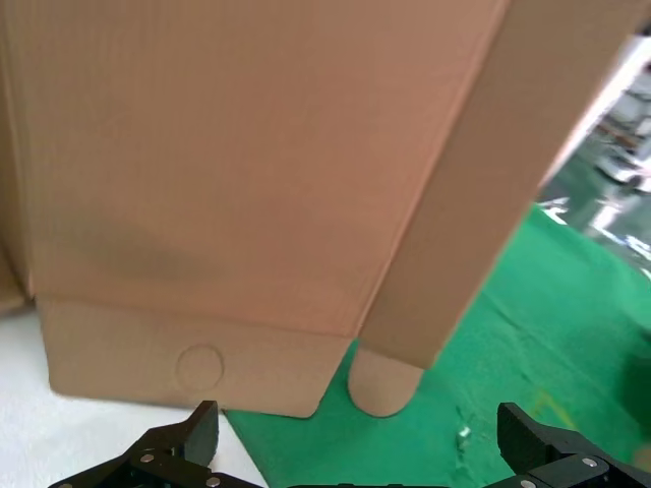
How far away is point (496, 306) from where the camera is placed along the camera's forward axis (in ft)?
1.208

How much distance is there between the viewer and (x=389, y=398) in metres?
0.240

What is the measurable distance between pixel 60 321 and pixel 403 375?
18.6 centimetres

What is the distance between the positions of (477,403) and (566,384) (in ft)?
0.333

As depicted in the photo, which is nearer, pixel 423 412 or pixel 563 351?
pixel 423 412

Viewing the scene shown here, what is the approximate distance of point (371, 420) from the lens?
0.235 m

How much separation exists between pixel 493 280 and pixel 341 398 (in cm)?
23.6

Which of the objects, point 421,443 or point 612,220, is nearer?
point 421,443

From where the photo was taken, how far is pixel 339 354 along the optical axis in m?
0.223

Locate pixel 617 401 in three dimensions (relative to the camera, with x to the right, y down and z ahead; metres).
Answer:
(0.241, 0.129, 0.328)

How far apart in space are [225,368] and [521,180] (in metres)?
0.171

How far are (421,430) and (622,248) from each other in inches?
119.24

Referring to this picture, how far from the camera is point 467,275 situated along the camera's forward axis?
0.640 ft

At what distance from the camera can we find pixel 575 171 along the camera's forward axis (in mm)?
3671

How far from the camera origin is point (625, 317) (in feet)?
1.446

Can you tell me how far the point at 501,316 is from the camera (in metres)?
0.360

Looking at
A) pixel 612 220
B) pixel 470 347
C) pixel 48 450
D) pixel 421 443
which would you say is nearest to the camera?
pixel 48 450

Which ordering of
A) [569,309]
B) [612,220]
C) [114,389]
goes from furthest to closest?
[612,220], [569,309], [114,389]

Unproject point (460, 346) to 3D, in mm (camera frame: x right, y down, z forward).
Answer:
(104, 78, 311)

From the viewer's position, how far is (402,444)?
23.0 cm

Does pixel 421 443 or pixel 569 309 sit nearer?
pixel 421 443

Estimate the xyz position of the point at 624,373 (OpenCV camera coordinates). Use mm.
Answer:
(272, 117, 361)
